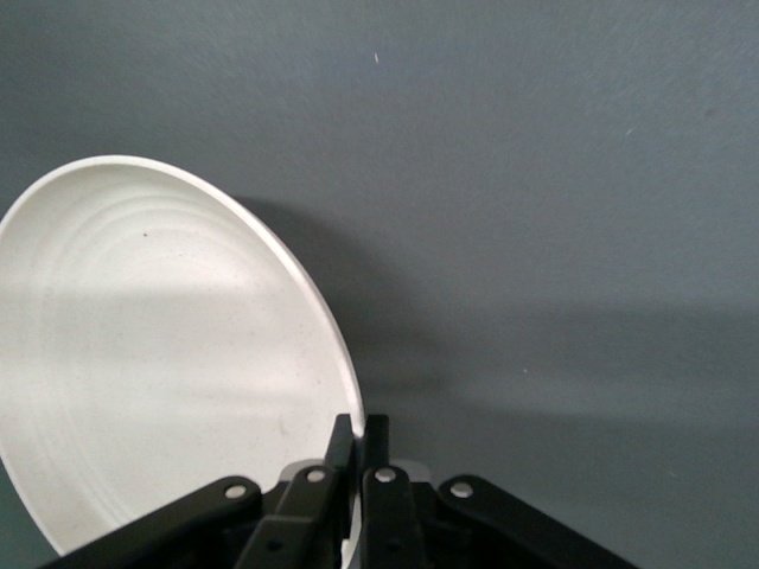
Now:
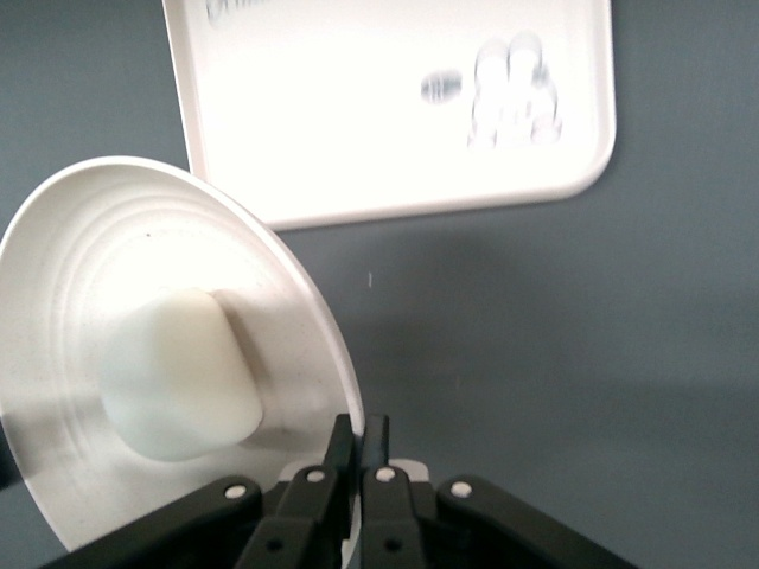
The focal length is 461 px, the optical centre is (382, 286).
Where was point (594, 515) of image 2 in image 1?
[577, 300]
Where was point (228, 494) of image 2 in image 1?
on the gripper
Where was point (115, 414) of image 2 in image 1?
moved
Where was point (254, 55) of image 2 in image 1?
out of view
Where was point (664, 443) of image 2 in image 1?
[705, 171]
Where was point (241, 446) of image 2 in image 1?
moved
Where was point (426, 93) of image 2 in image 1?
out of view
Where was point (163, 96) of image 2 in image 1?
out of view
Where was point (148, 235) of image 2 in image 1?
moved
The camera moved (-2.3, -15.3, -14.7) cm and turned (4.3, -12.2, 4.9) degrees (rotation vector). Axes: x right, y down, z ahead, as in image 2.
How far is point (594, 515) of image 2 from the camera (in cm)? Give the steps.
In image 1: (577, 300)
Lens distortion: small
Without the rotation = (577, 300) rotated by (-4.3, 12.2, -4.9) degrees = (710, 315)
Disparity in y = 315 - 515 = -200 px
Pixels from centre = 315 - 286 = 29 px
Depth = (focal length × move down - pixels from centre × move ahead) / disparity = (461 × (-15.3) - 29 × (-14.7)) / (-200) = (-7053.3 - (-426.3)) / (-200) = -6627 / (-200) = 33.1 cm
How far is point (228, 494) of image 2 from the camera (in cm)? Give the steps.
In image 1: it moves with the camera, so can't triangulate
Depth ≈ 11.0 cm
